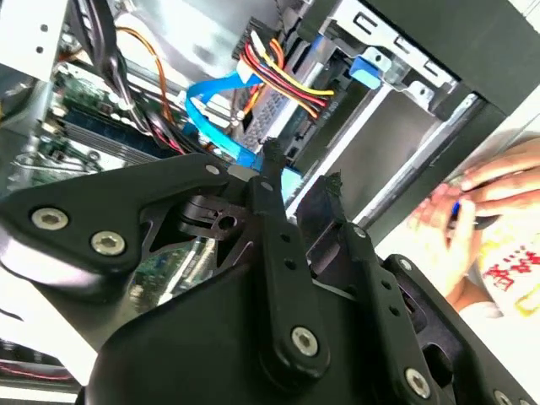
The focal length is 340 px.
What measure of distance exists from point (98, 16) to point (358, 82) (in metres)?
0.14

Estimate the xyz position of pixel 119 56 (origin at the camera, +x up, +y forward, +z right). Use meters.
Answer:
(0.098, 0.227, -0.102)

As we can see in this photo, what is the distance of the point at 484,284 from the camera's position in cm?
62.6

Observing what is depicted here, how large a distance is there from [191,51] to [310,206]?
23.0 centimetres

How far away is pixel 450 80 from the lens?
0.18 metres

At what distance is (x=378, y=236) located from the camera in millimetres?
232

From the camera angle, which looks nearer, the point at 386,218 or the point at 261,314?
the point at 261,314

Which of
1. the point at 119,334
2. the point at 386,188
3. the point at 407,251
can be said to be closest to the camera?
the point at 119,334

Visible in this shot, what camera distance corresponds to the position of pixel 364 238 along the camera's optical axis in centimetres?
11.9

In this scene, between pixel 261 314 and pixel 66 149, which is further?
pixel 66 149

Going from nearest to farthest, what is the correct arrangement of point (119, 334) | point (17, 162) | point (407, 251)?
point (119, 334), point (17, 162), point (407, 251)

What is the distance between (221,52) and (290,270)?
27.9 centimetres

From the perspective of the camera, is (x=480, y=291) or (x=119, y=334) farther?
(x=480, y=291)

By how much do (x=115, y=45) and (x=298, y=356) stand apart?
0.20m

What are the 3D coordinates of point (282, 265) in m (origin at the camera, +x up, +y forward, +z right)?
(-0.015, 0.080, 0.003)

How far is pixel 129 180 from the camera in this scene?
0.281ft

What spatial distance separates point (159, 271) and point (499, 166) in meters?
0.43

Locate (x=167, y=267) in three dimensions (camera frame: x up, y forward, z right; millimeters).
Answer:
(-76, 384, -116)

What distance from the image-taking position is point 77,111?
0.973ft

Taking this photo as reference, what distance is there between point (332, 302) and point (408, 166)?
14.7cm

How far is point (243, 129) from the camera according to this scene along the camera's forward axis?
0.27 m

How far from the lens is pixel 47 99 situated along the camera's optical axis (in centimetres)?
29.7

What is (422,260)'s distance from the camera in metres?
0.48
